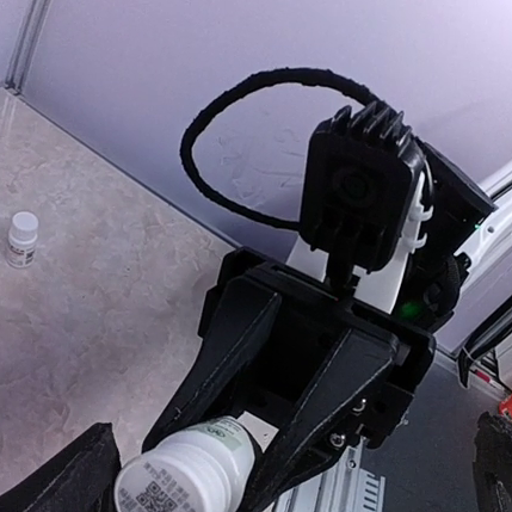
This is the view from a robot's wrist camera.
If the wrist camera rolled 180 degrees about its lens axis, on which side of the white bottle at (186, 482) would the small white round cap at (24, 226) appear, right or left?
right
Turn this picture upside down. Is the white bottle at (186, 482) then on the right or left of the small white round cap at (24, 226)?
left
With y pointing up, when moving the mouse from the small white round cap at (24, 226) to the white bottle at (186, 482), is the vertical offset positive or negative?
negative
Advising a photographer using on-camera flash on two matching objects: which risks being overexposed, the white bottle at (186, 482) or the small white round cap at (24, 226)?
the white bottle
